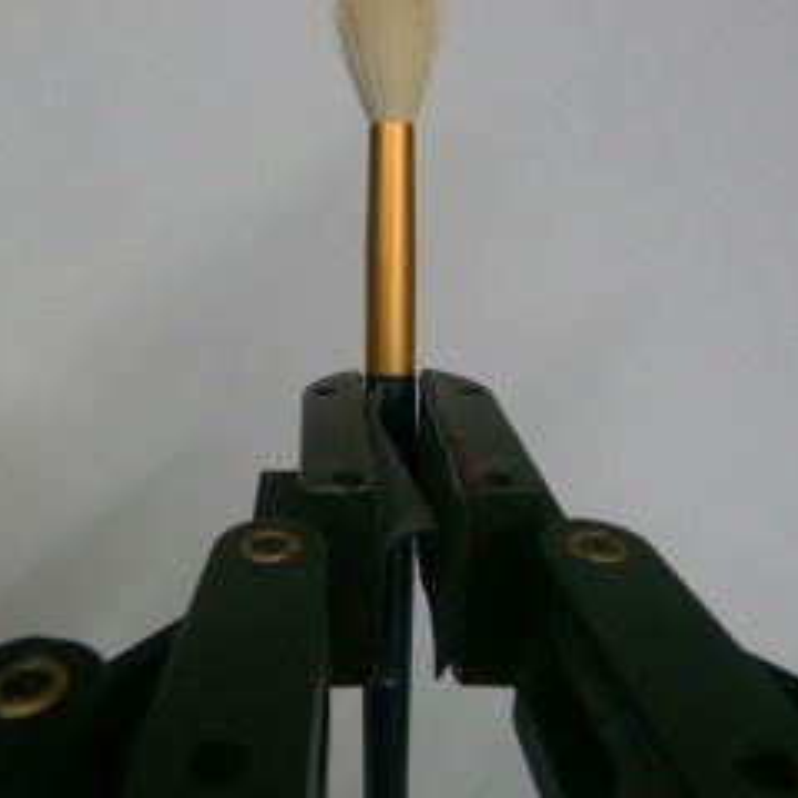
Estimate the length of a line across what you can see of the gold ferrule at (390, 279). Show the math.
Actual size: about 3.3 cm
Opposite edges: (390, 124), (390, 374)
Size in pixels = 374 - 124 = 250 px
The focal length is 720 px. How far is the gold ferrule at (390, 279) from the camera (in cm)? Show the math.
Depth = focal length * actual size / size in pixels = 720 * 3.3 / 250 = 9.5 cm
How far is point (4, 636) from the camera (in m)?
0.173
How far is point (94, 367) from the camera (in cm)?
19.6
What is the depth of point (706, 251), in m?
0.209
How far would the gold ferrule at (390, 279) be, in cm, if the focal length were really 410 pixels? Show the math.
Depth = focal length * actual size / size in pixels = 410 * 3.3 / 250 = 5.4 cm
